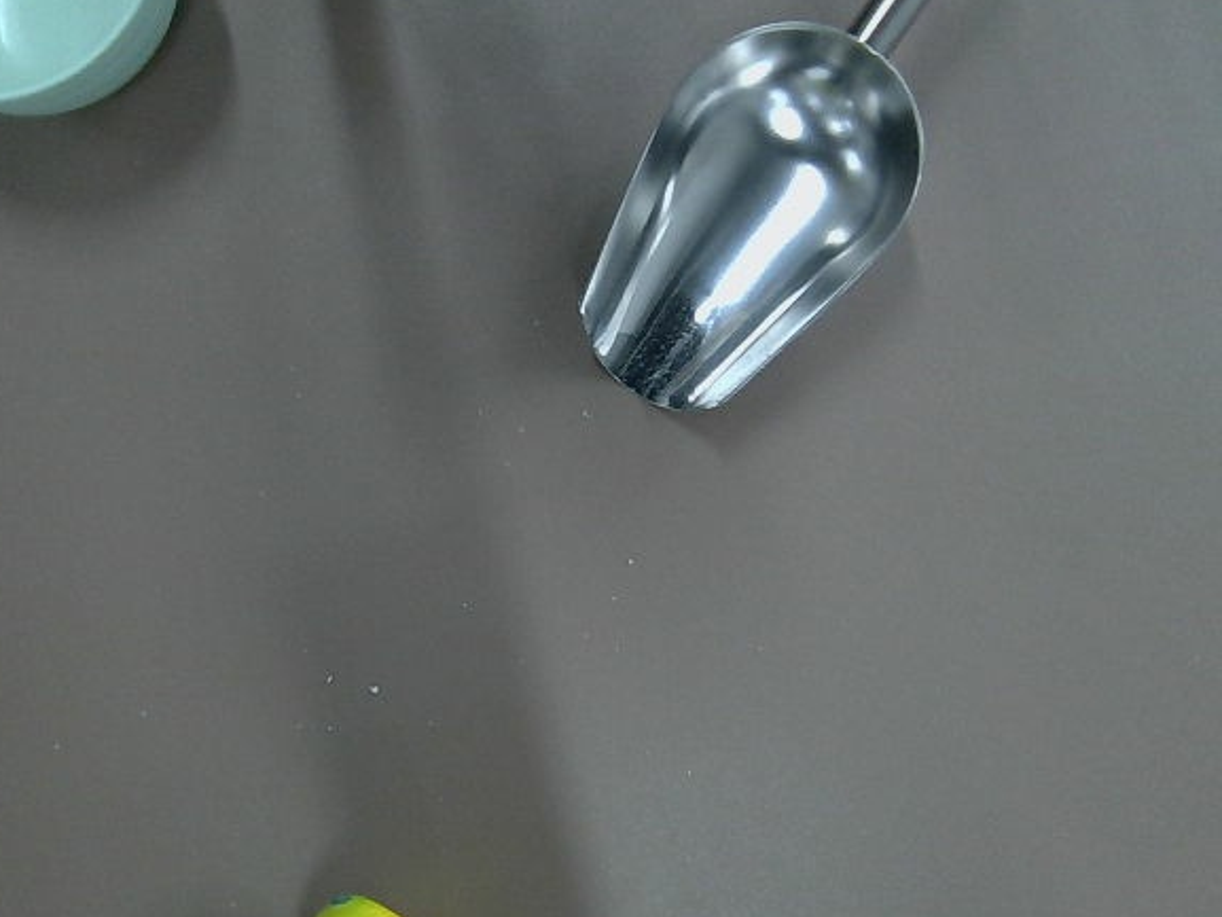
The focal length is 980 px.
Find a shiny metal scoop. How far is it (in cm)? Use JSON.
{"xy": [778, 176], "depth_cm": 37.4}
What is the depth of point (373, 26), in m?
0.419
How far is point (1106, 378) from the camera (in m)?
0.381
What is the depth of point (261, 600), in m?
0.412
